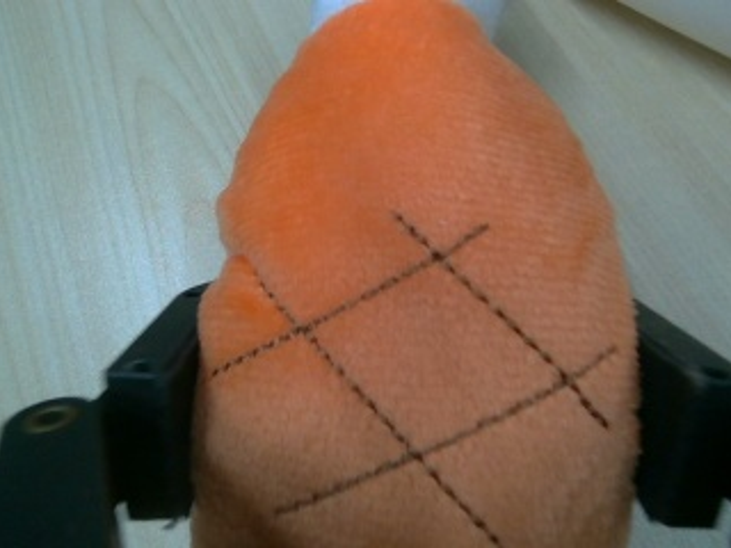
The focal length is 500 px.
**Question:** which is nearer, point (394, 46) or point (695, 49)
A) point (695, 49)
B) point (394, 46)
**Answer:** B

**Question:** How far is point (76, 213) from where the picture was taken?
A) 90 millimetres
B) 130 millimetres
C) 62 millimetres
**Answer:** B

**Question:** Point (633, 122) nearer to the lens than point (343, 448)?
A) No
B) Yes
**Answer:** A

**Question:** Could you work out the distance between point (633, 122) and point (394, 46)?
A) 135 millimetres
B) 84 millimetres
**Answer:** B

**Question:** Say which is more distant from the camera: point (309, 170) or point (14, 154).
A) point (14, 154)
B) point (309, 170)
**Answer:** A

